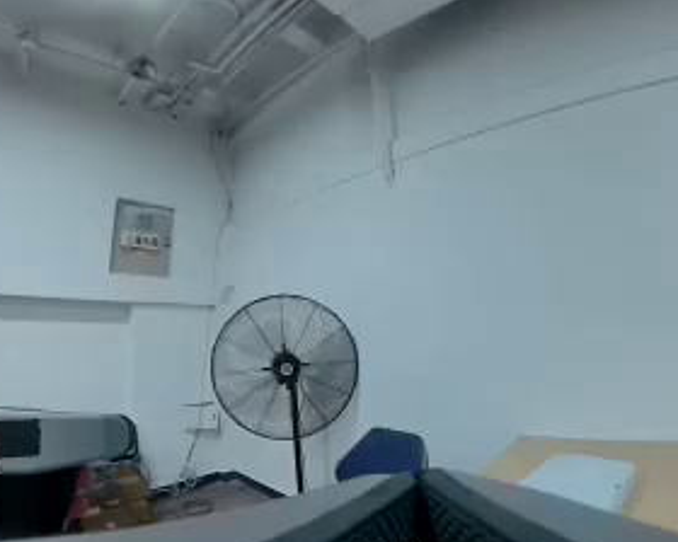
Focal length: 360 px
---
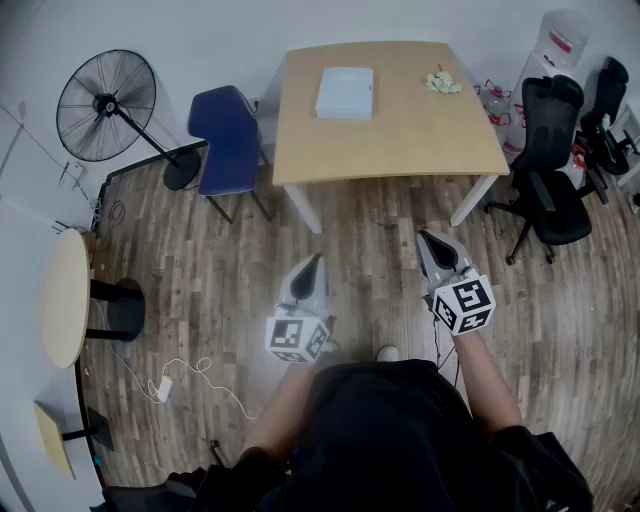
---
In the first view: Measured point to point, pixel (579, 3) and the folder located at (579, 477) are 229 cm apart.
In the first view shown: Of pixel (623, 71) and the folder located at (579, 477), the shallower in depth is the folder located at (579, 477).
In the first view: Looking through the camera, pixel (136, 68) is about 271 cm away.
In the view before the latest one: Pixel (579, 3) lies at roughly 148 cm from the camera.
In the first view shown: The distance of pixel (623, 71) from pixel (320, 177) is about 209 cm.
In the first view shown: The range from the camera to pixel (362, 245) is 238 cm.
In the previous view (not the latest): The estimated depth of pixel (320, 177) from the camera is 279 cm.
